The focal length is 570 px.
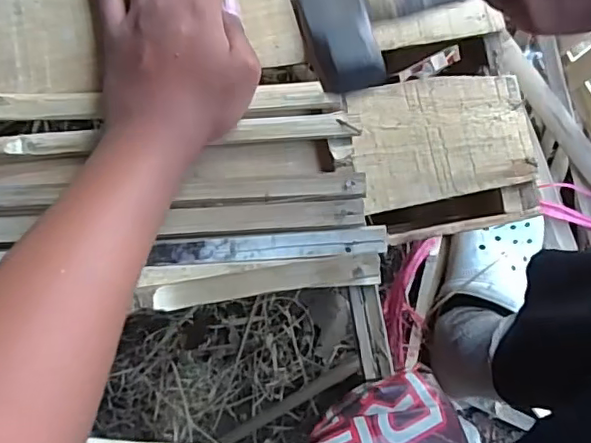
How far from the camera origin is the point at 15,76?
0.408 meters

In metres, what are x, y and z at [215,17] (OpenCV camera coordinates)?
(-0.053, -0.140, 0.379)

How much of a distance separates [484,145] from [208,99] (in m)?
0.207

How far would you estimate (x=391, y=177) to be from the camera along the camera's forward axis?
0.418 meters

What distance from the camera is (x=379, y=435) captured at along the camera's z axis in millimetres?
542

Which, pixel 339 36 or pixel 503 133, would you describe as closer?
pixel 339 36

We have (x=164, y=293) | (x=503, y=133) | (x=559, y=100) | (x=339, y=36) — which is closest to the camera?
(x=339, y=36)

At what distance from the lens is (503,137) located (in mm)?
420

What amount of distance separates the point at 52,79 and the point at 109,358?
8.43 inches

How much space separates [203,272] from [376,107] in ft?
0.560

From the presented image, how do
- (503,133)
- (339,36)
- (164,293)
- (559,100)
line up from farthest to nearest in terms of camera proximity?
(559,100) > (503,133) > (164,293) > (339,36)

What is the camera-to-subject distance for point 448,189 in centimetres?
41.8

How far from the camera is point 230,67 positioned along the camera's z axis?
0.367 m

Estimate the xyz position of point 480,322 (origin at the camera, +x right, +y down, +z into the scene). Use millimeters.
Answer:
(213, 112, 657)

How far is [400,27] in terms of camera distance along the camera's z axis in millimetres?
417

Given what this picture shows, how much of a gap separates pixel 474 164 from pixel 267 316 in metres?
0.408

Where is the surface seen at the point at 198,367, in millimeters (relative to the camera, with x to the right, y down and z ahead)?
(-111, 167, 715)

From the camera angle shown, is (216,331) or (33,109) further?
(216,331)

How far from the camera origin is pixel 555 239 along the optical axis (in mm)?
755

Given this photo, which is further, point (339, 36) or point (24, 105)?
point (24, 105)

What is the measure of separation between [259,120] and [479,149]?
0.166m

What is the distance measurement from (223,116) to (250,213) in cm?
6.9

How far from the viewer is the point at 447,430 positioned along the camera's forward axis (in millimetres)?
547
